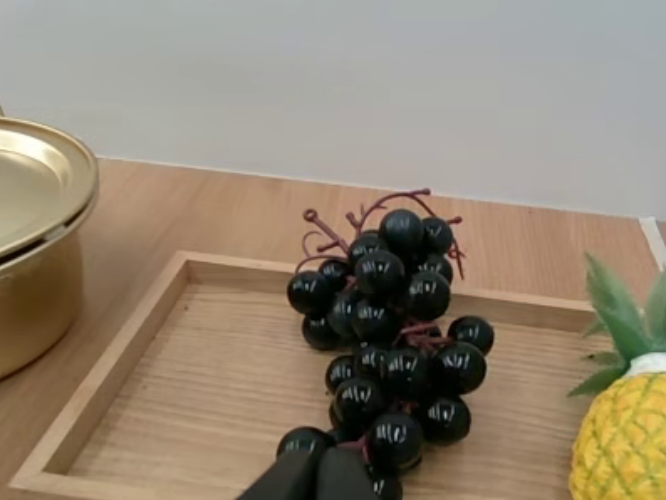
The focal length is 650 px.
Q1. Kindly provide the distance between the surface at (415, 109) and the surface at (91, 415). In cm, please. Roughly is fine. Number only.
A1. 29

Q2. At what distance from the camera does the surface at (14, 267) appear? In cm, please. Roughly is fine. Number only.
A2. 27

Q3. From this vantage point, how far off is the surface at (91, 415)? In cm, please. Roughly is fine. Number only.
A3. 27

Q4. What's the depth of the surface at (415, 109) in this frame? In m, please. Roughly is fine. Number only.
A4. 0.46

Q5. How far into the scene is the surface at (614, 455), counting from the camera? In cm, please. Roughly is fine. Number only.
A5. 20

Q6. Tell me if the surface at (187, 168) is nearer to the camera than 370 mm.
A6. No.

